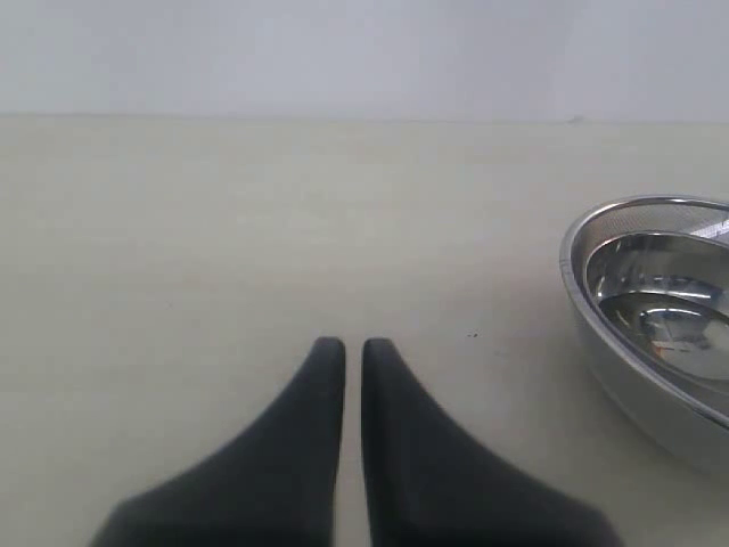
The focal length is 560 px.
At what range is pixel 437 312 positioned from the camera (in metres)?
0.398

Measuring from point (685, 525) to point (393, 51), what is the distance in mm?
528

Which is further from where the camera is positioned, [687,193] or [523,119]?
[523,119]

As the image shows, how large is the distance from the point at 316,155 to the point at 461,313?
281 millimetres

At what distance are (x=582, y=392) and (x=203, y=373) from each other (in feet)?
0.759

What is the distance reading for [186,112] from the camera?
677 millimetres

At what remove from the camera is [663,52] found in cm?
65.5

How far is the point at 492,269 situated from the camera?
1.453 feet

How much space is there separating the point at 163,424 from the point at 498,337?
0.215m

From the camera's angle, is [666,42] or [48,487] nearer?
[48,487]

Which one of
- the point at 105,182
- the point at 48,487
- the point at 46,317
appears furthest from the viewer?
the point at 105,182

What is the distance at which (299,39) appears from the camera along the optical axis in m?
0.630

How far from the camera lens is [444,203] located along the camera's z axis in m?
0.528

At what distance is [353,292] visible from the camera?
41.3cm

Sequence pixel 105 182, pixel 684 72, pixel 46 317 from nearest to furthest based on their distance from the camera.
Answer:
pixel 46 317
pixel 105 182
pixel 684 72

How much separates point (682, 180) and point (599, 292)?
309 mm

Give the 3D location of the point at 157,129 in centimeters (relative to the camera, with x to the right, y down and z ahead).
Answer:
(-23.3, -13.6, 64.3)

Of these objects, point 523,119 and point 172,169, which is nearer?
point 172,169

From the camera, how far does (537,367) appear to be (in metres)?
0.358

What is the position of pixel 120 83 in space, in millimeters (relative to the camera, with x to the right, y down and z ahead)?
(-279, -190, 653)

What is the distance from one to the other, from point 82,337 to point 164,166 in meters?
0.245

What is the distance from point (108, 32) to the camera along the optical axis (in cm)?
61.6

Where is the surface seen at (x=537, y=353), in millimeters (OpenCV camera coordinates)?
(114, 69, 368)
